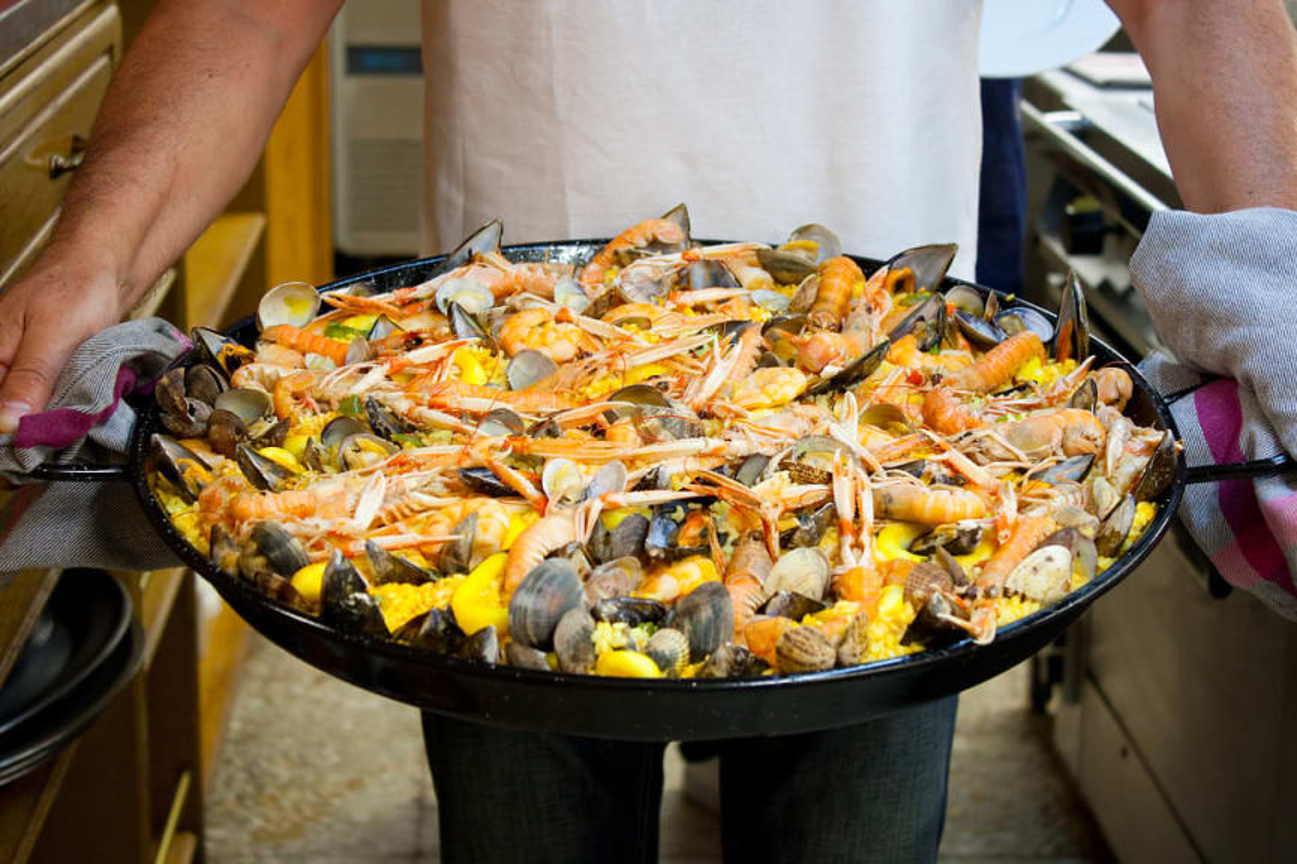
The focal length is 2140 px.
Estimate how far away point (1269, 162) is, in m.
1.375
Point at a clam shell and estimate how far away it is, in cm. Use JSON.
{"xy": [543, 602], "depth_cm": 105.3}
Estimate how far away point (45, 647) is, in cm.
173.6
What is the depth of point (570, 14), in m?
1.622
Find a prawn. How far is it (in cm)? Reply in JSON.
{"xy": [629, 243], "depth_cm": 152.3}
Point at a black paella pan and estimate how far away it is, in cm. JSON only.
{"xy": [651, 699], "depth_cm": 101.9}
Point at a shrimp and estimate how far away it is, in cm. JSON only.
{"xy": [927, 504], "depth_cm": 115.8}
